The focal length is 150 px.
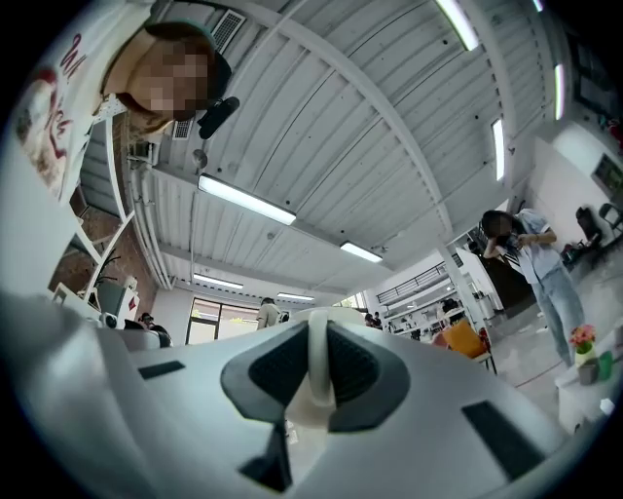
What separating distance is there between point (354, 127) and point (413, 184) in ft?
4.498

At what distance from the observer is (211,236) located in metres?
2.474

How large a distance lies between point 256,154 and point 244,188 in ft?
1.722

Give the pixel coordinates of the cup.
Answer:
[318,381]

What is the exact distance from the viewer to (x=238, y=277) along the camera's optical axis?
12.318 ft

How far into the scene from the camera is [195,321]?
357.4 cm

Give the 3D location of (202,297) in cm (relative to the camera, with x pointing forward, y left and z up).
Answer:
(407.6, 379.3, -165.9)

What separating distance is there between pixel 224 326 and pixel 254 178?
474.4 cm

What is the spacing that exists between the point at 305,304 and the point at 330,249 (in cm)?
337.0

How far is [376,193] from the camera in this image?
7.083ft

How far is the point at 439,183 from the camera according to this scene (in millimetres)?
2015

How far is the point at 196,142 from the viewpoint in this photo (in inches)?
48.86

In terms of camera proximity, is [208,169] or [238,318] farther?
[238,318]

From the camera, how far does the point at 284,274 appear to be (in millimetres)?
3857

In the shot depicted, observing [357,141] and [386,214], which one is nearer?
[357,141]

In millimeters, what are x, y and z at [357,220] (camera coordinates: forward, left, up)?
(2597, -759, 502)

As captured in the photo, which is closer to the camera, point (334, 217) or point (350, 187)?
point (350, 187)

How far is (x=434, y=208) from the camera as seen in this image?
233.3cm
